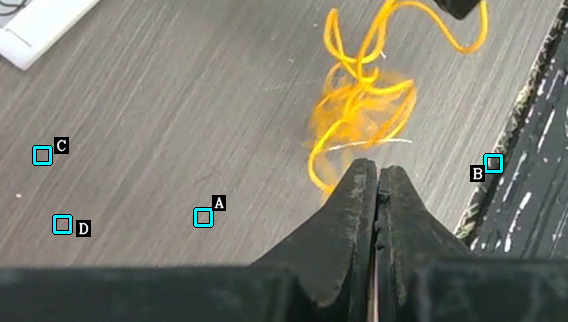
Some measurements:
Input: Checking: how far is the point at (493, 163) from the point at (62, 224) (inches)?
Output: 12.6 inches.
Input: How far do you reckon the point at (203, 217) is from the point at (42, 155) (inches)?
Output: 4.7 inches.
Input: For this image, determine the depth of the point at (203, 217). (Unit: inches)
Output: 17.2 inches.
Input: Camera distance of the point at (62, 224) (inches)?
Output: 17.1 inches.
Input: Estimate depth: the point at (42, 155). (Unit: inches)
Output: 17.3 inches.
